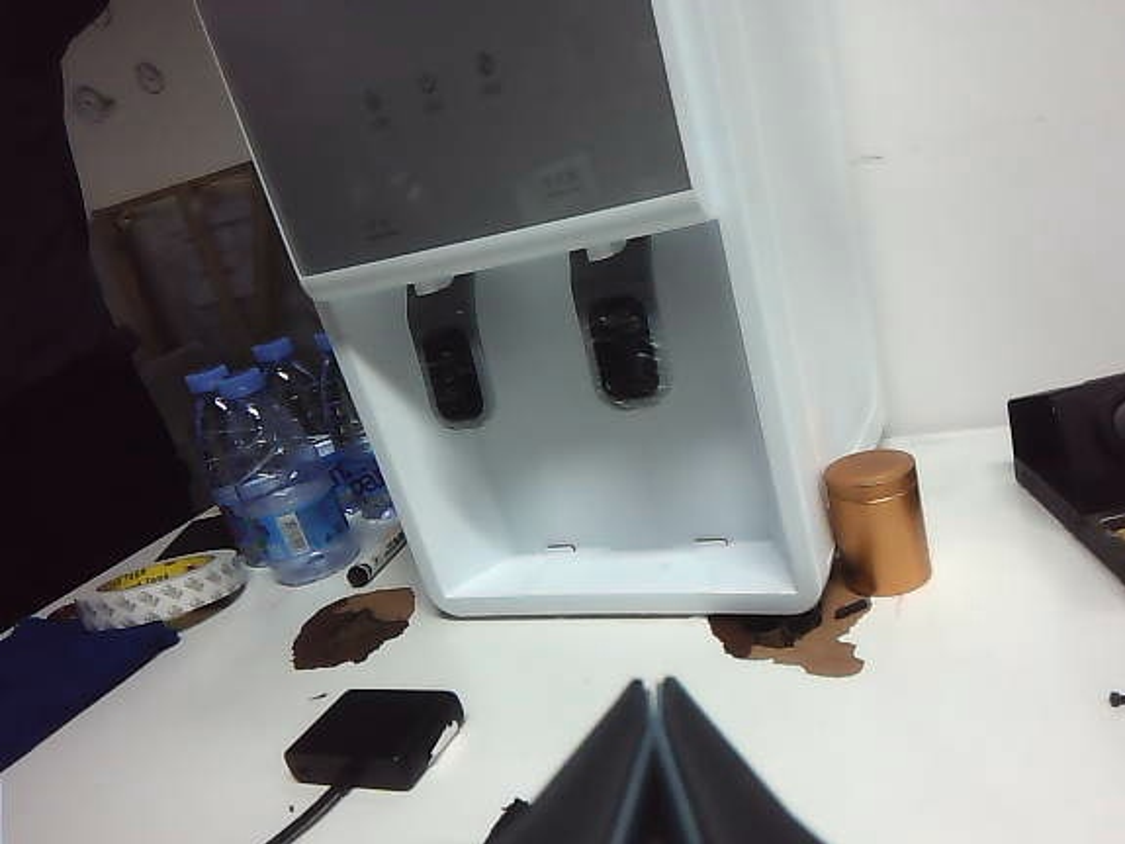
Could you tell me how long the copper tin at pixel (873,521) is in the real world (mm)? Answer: It's 76 millimeters long.
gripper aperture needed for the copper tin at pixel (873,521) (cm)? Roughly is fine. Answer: Something like 4 centimeters.
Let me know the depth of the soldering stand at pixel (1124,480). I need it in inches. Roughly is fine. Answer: It's 18 inches away.
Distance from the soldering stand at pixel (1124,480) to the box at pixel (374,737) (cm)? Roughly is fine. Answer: My estimate is 39 centimeters.
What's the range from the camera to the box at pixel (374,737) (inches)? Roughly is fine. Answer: I'd estimate 17 inches.
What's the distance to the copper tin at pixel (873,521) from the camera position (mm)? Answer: It's roughly 447 millimeters from the lens.
